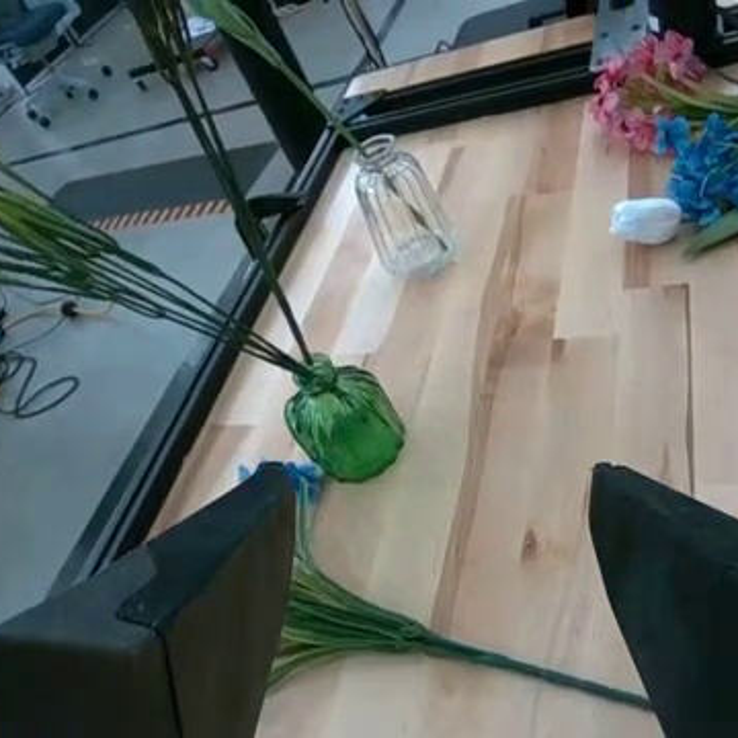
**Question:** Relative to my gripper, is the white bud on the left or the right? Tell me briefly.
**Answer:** Right, judging by the image.

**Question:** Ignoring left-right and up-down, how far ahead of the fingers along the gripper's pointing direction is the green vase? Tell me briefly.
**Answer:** 284mm or so.

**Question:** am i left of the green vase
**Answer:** nope

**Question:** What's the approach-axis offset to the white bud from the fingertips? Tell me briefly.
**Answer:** Something like 381mm.

